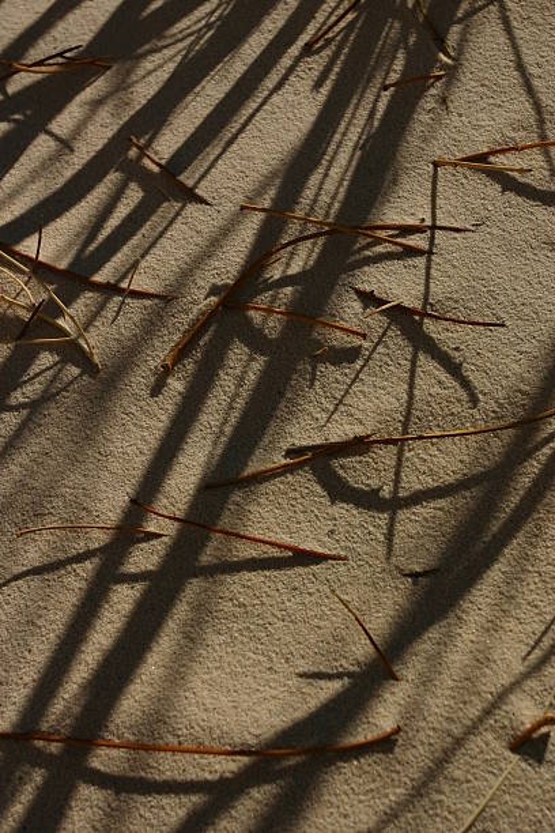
- depth from camera for the pine needle at (240, 534)
- around 19.3 inches
- Tell me how long the pine needle at (240, 534) is, end to end.
- around 3.0 inches
